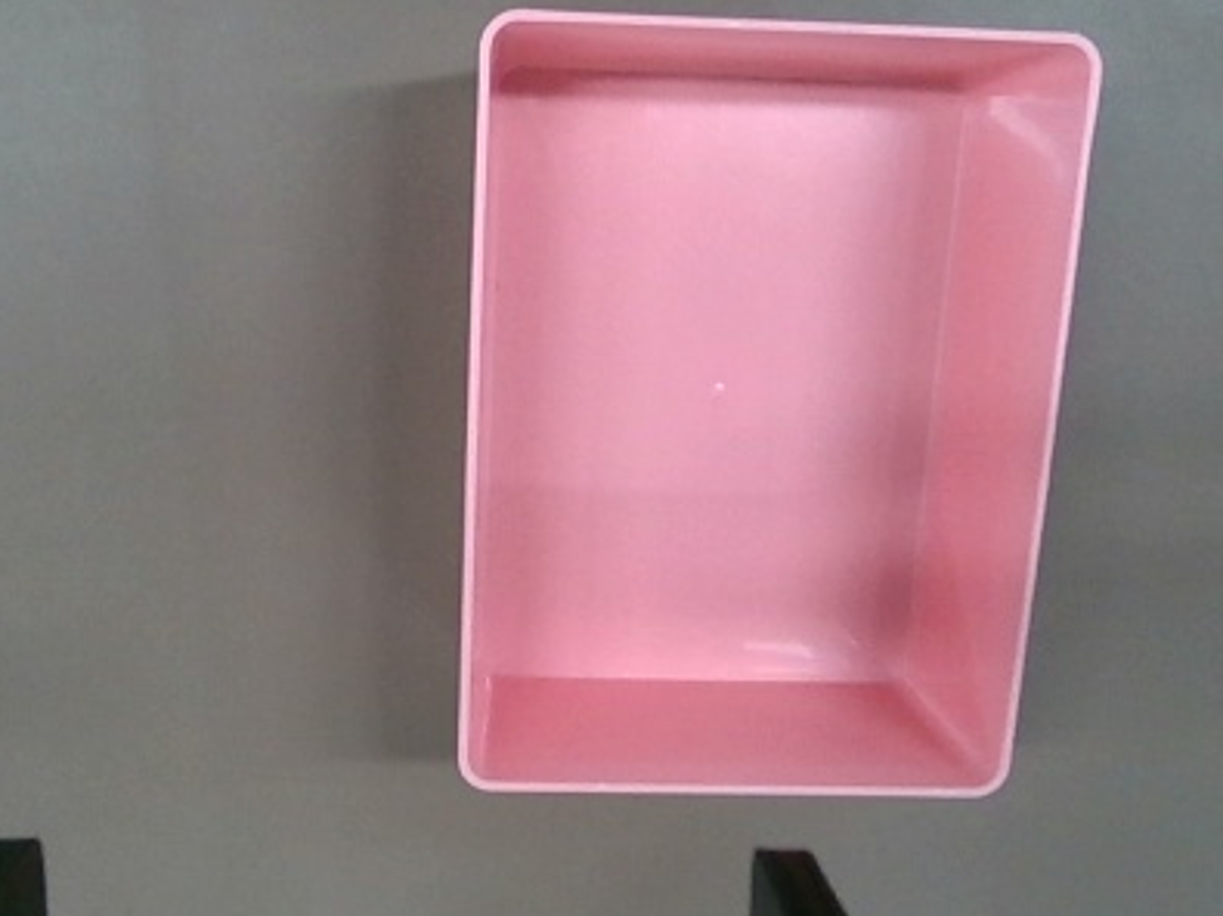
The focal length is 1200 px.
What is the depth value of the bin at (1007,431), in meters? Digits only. 0.517
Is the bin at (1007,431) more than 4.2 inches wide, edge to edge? yes
